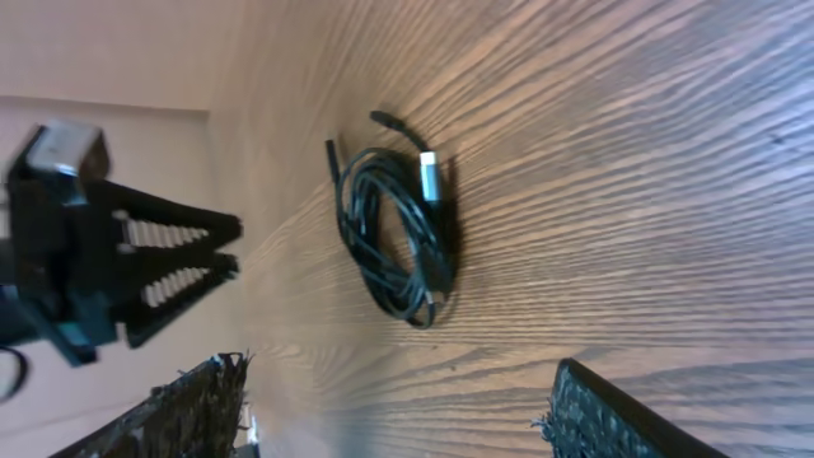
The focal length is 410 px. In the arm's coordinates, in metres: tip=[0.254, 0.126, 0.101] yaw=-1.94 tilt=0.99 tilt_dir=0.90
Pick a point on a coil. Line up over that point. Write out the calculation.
Coil: at (396, 242)
Going straight down, the gripper lands at: (647, 289)
Gap right in the image ≈ -0.184 m
Gap up in the image ≈ -0.015 m, after correcting for the viewing angle (in raw pixels, the point is above the landing spot)
Image right, in the arm's axes = (cos(yaw), sin(yaw)) = (cos(-1.94), sin(-1.94)) = (-0.361, -0.933)
Image up, in the arm's axes = (-sin(yaw), cos(yaw)) = (0.933, -0.361)
Move = gap right × image right + gap up × image up = -0.184 × (-0.361, -0.933) + (-0.015) × (0.933, -0.361) = (0.052, 0.177) m
New position = tip + move = (0.254, 0.126) + (0.052, 0.177) = (0.306, 0.303) m
Length of the move = √(0.052² + 0.177²) = 0.184 m
Lined up before moving (within 0.02 m)? 0.184 ≥ 0.02, so no
